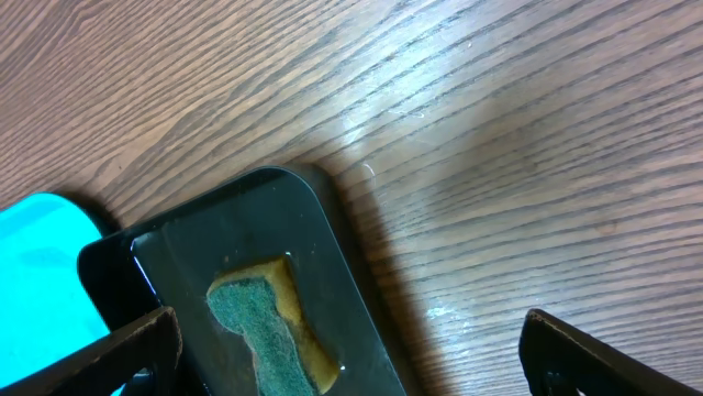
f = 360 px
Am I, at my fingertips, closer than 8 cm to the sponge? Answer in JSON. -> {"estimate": false}
